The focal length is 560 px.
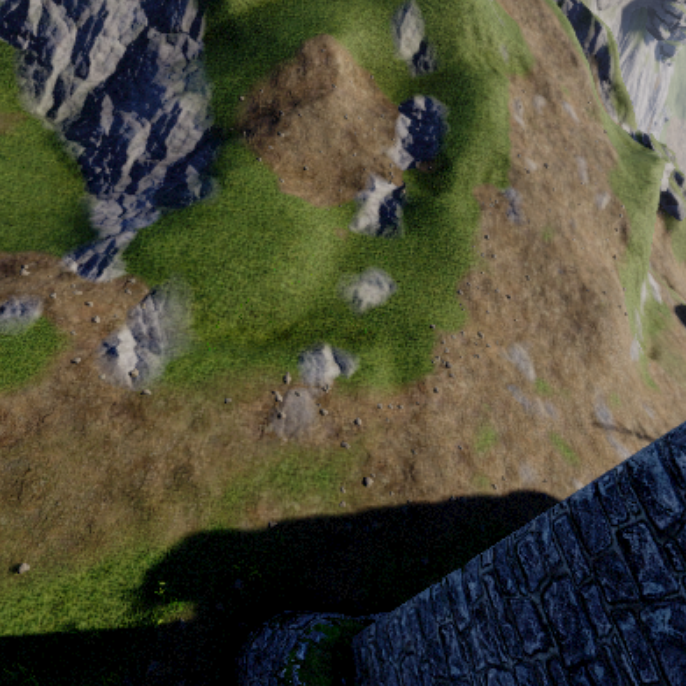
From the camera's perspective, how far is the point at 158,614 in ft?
53.6

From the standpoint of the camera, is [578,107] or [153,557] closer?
[153,557]

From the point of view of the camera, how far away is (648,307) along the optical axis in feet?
124

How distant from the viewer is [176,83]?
3058 cm

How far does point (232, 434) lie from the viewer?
64.9 feet

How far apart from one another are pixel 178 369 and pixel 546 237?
20780mm

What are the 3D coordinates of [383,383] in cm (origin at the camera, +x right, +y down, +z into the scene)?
(173, 158, 2265)

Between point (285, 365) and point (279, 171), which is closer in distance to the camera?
point (285, 365)

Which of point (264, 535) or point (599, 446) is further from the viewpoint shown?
point (599, 446)

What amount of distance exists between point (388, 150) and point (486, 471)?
18.7 meters

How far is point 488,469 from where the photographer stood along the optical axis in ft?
70.7

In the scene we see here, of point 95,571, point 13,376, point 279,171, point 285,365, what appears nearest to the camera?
point 95,571

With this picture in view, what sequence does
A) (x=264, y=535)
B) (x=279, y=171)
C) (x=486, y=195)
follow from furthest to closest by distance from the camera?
(x=486, y=195)
(x=279, y=171)
(x=264, y=535)

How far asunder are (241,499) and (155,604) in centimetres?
354

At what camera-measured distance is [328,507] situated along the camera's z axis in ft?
62.2

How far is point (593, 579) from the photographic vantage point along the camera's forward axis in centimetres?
751

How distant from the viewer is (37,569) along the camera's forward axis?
16150mm

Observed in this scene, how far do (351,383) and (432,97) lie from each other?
66.6 feet

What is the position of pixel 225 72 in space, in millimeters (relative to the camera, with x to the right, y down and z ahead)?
(-6107, -14505, 30619)

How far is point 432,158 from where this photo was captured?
101ft

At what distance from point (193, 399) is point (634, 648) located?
16.1 m

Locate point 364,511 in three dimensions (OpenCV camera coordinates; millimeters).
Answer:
(810, 5603, 19136)

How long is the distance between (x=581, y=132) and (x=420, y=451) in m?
27.6
